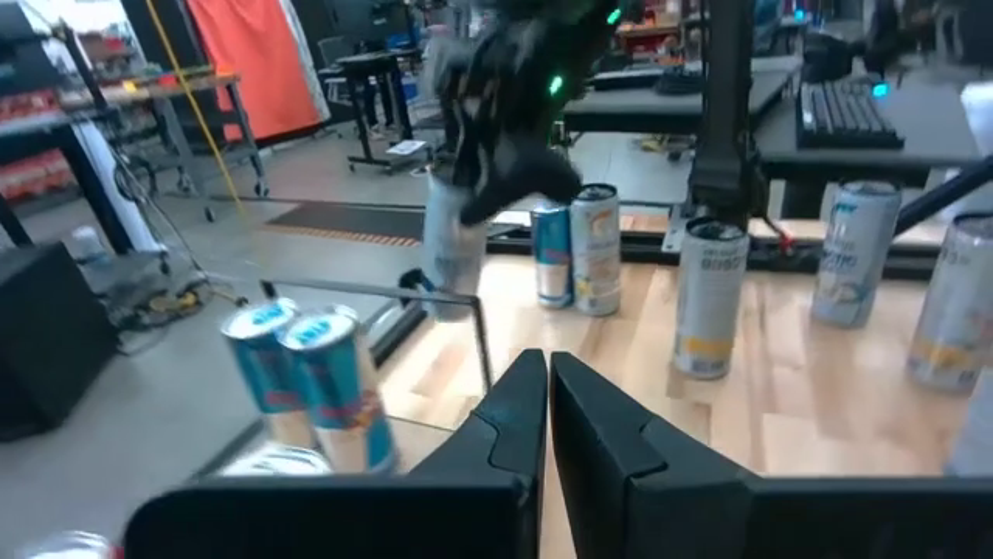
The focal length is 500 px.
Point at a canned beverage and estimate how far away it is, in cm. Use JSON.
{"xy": [866, 201], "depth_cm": 48.6}
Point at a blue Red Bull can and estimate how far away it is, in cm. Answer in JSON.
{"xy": [253, 326], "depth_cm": 34.6}
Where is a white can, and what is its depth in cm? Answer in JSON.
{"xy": [953, 336], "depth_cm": 42.6}
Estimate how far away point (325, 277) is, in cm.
269.7
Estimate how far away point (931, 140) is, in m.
0.846
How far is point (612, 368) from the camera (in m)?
0.541
